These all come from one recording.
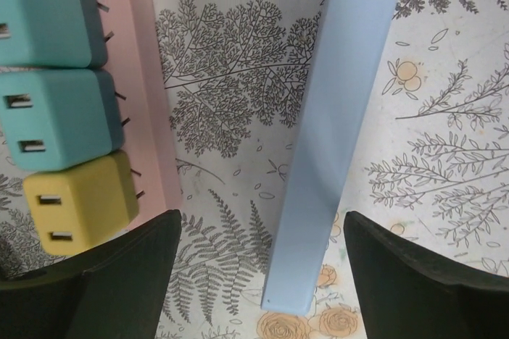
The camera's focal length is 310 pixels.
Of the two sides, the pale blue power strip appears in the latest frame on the right.
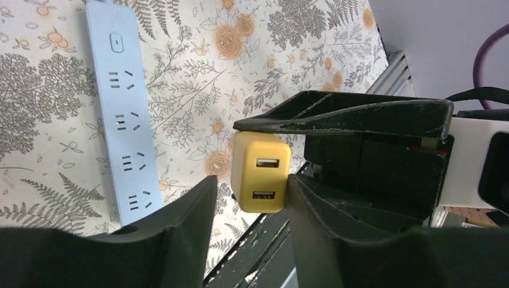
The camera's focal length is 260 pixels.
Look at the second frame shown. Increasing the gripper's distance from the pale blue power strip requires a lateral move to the right.
